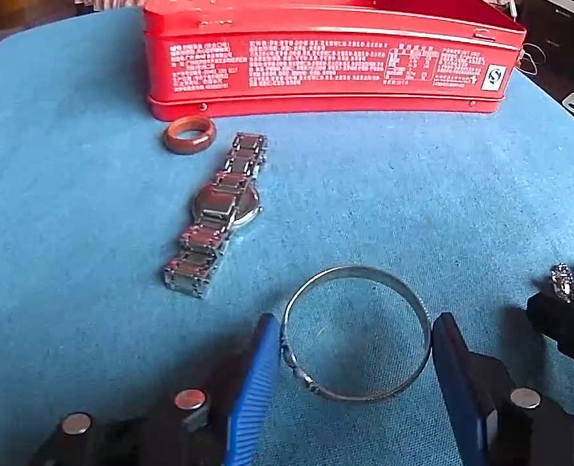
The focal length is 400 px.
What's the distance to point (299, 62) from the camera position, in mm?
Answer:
~212mm
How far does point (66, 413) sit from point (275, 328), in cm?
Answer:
~8.3cm
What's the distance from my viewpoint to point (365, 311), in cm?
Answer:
~14.7cm
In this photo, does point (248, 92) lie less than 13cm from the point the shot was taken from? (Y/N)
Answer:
N
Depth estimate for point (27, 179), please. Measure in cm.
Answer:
~19.2cm
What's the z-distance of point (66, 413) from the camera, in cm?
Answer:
~11.4cm
